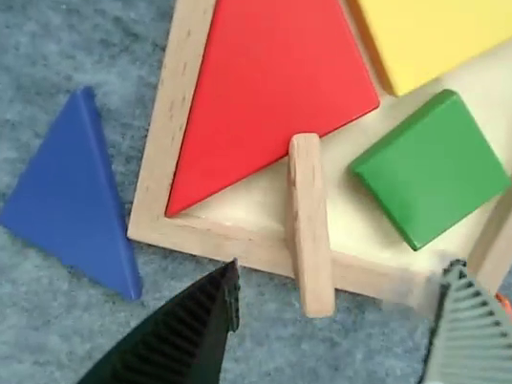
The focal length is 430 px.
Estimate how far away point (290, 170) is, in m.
0.12
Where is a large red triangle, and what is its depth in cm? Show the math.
Location: (270, 88)
Edges: (210, 26), (279, 158)
Apparent span = √((279 − 210)² + (158 − 26)²) = 149 px
Real span ≈ 3.9 cm
Depth = focal length × real span / apparent span = 430 × 3.9 / 149 = 11.3 cm
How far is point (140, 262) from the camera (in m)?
0.14
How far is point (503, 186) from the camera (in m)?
0.13
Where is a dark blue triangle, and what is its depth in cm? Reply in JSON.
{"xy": [71, 197], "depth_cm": 12.2}
